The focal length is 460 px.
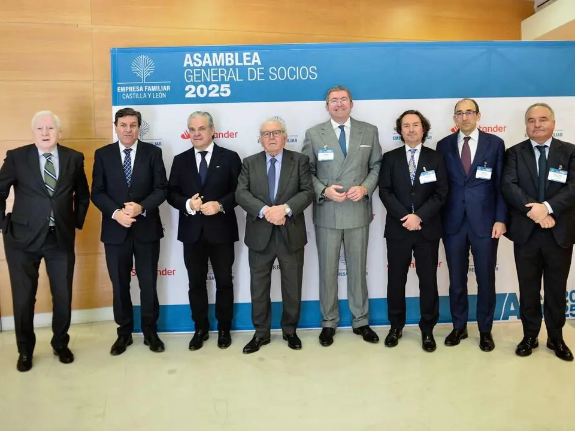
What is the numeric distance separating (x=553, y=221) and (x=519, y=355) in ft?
3.48

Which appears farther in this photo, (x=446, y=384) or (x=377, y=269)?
(x=377, y=269)

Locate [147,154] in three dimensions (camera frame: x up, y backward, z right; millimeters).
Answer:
(485, -3653, -1104)

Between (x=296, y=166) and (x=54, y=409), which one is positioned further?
(x=296, y=166)

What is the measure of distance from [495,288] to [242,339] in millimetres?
2304

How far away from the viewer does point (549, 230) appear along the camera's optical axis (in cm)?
340

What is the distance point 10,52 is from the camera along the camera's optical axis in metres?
4.23

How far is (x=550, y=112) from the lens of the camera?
11.2ft

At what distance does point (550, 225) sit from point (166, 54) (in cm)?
332

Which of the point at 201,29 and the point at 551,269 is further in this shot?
the point at 201,29

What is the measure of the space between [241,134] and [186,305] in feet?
5.26

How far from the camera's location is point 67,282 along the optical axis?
3.52m

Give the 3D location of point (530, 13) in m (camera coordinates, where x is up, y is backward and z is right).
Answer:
(2.35, -5.41, 2.83)

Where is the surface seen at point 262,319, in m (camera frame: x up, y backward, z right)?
(-0.86, -3.82, -0.21)

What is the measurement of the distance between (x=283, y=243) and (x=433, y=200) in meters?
1.20

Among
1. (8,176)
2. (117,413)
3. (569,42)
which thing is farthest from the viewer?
(569,42)

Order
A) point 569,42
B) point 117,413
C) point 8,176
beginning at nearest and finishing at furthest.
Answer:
point 117,413, point 8,176, point 569,42

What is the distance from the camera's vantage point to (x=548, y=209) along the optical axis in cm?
331

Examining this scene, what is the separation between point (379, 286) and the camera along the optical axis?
426 centimetres

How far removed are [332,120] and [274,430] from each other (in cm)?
239

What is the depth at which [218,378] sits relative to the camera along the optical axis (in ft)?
10.7

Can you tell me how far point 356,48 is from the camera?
4051mm

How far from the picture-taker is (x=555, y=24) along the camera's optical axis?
4.87 metres
